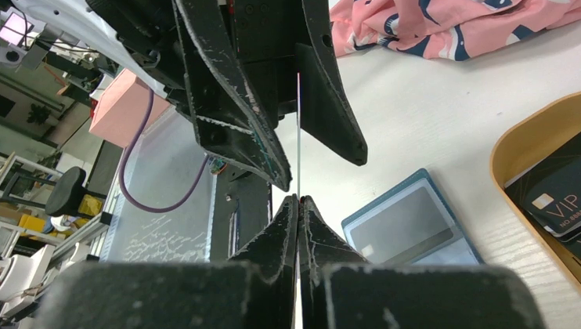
When the spot at pixel (488, 154) and the spot at pixel (473, 301) are compared by distance to the camera, the closer is the spot at pixel (473, 301).
When the spot at pixel (309, 52) and the spot at pixel (454, 66) are compared by distance to the camera, the closer is the spot at pixel (309, 52).
When the spot at pixel (437, 80) and the spot at pixel (319, 157) are compared by distance to the camera, the closer is the spot at pixel (437, 80).
The segment joining the spot at pixel (389, 86) and the spot at pixel (454, 66) has a length of 77 millimeters.
